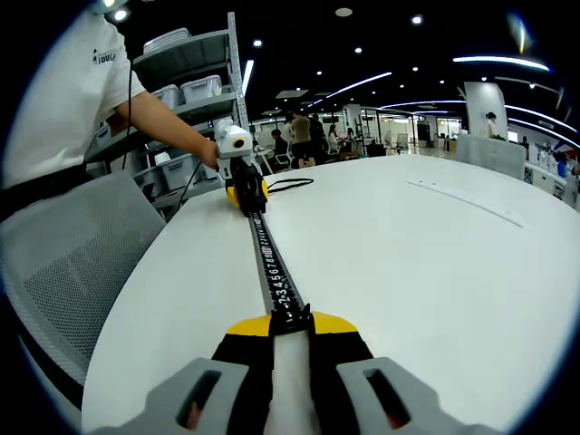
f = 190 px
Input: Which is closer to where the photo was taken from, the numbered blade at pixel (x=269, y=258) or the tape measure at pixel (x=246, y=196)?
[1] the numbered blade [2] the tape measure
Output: 1
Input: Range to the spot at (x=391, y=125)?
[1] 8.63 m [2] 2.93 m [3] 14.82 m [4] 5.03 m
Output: 4
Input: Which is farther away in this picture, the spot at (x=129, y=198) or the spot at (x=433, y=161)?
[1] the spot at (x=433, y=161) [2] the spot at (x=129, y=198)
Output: 1
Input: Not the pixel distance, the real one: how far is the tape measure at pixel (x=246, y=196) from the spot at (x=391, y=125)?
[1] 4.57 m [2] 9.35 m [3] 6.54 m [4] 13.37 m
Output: 3
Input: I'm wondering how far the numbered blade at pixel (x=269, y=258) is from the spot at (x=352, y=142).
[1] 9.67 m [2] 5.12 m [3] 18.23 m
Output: 2
